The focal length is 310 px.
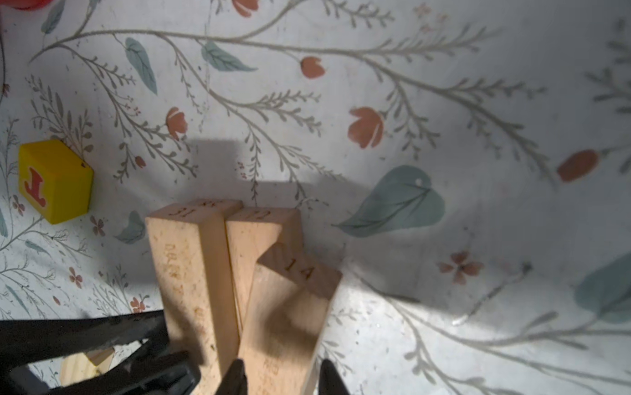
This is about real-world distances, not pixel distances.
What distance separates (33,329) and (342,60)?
142mm

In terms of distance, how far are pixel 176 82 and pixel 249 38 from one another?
3.7 centimetres

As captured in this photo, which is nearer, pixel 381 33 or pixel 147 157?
pixel 381 33

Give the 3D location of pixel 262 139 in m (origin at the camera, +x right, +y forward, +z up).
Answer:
(-0.020, 0.111, 0.020)

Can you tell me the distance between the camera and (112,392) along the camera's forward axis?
89mm

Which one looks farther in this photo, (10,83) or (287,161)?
(10,83)

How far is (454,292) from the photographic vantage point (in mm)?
103

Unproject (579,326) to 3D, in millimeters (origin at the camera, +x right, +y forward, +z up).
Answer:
(73, 94, -34)

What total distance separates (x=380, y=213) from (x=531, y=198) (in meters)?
0.039

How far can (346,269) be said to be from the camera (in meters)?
0.114

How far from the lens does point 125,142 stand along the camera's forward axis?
5.33 inches

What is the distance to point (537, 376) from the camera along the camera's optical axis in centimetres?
10.2

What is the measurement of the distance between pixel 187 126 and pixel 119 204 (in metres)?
0.065

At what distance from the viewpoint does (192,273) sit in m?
0.102

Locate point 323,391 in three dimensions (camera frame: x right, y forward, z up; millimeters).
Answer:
(2, 88, -52)

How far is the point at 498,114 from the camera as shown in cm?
8.6

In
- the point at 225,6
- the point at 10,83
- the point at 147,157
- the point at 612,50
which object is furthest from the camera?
the point at 10,83

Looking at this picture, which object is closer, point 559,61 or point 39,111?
point 559,61

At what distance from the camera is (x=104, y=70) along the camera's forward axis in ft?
0.419

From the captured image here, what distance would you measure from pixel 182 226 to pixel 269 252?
0.030 metres

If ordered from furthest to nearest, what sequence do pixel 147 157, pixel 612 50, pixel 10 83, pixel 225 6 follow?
pixel 10 83 > pixel 147 157 > pixel 225 6 > pixel 612 50

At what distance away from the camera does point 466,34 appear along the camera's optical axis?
0.272ft

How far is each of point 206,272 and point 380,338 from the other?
0.068 meters
